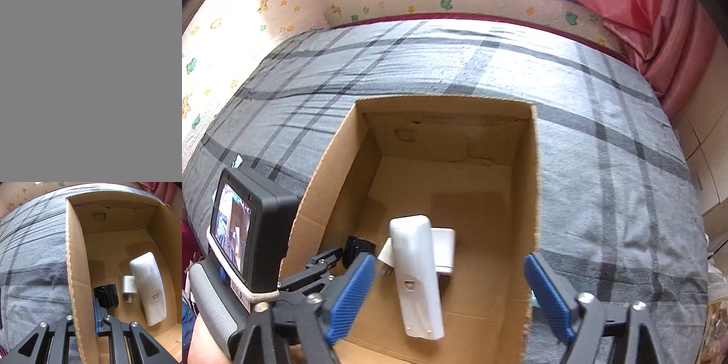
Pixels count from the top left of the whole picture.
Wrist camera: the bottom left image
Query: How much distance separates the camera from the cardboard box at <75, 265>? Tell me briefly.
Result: 68 mm.
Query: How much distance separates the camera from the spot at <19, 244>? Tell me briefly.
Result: 236 mm.
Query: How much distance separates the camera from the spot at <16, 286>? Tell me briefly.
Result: 171 mm.
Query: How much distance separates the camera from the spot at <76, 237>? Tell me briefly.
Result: 88 mm.
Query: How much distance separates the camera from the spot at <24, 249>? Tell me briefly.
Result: 221 mm.
